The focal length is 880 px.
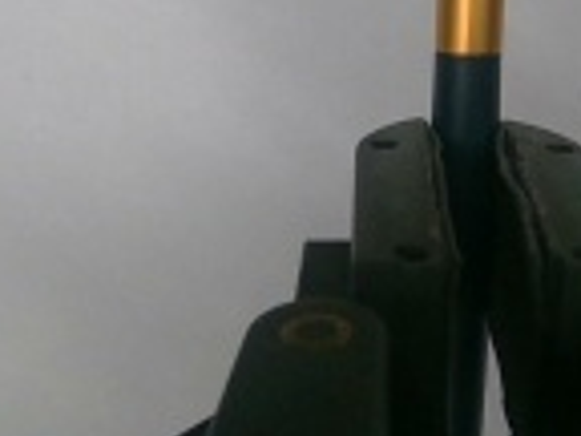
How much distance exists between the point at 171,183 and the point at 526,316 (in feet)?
0.291

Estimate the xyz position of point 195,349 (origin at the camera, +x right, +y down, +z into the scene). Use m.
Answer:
(-0.015, 0.022, 0.153)

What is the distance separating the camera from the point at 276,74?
14.7 cm

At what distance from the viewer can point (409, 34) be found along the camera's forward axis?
5.60 inches

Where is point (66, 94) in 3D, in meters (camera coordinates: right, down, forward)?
(-0.037, -0.021, 0.153)

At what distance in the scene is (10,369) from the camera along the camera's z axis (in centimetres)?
15.9

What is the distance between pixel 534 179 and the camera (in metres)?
0.081

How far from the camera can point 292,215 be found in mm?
148

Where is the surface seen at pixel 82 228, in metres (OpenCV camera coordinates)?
(-0.035, 0.002, 0.154)

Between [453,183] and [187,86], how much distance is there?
72 mm

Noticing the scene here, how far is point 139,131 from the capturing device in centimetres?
15.1

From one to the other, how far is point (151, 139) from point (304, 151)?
0.026m

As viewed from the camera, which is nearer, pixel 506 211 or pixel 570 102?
pixel 506 211

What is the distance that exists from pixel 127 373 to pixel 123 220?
0.026m

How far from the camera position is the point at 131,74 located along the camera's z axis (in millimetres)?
151

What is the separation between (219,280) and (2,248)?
38 millimetres

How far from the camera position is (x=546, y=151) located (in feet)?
0.285

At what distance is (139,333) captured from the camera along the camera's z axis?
154 millimetres
